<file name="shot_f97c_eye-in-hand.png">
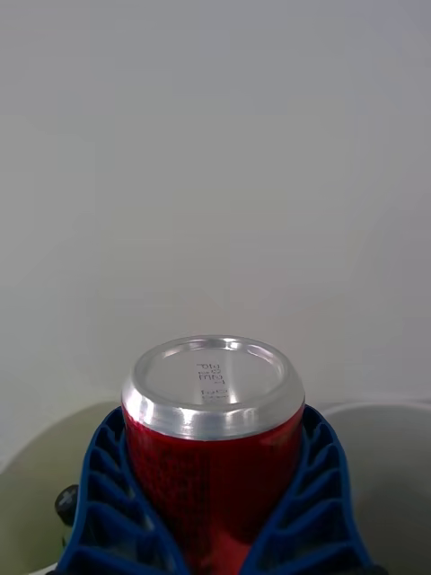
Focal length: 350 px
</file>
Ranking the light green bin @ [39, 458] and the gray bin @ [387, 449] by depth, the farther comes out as the light green bin.
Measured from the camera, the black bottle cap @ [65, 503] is 14.1 inches away.
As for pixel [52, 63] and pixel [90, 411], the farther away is pixel [90, 411].
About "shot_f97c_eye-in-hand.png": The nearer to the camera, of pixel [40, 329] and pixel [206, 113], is pixel [206, 113].
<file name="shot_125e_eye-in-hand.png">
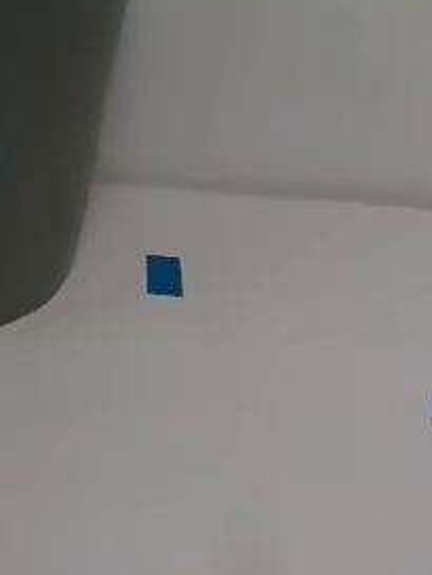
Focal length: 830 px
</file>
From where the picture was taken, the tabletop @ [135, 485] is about 12.9 inches away.
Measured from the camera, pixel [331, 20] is 19.4 inches away.
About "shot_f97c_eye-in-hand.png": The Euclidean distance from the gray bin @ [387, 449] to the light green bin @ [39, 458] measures 15.8 inches.
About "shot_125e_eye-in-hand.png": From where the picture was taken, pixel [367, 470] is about 14.1 inches away.
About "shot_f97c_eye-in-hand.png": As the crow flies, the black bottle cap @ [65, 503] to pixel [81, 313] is 8.0 inches.
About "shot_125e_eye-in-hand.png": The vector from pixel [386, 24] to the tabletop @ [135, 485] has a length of 12.6 inches.
